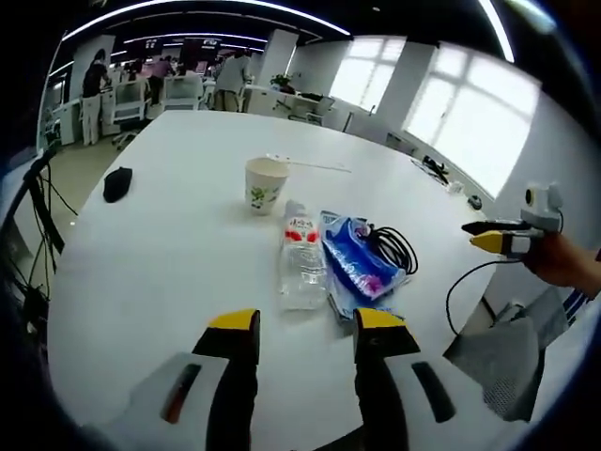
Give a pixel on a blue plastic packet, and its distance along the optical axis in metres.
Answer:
(357, 256), 0.292 metres

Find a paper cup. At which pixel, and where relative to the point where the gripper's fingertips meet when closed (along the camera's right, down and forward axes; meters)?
[262,184], offset (-0.064, -0.109, 0.171)

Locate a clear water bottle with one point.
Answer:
(300, 263)

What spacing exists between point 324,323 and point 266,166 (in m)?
0.258

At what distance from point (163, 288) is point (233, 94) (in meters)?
2.838

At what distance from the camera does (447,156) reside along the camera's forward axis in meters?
2.004

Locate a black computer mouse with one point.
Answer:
(116, 183)

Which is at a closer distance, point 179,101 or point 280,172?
point 280,172

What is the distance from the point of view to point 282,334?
199 millimetres

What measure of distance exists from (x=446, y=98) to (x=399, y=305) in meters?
3.017

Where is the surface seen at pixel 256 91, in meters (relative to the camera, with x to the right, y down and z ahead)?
(-0.767, -2.039, 2.520)

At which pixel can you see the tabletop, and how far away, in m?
(169, 272), 0.202 m

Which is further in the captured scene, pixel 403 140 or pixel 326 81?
pixel 326 81

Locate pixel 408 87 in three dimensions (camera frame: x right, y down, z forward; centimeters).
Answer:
(162.3, -213.3, 227.3)

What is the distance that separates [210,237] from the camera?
26.8 centimetres

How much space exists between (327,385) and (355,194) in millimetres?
457

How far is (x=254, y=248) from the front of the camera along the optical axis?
280mm

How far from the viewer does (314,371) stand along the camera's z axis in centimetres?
17.2

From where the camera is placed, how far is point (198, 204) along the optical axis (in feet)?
1.013

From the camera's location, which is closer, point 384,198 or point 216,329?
point 216,329

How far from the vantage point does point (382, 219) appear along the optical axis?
46.6 cm

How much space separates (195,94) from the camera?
1.694 m
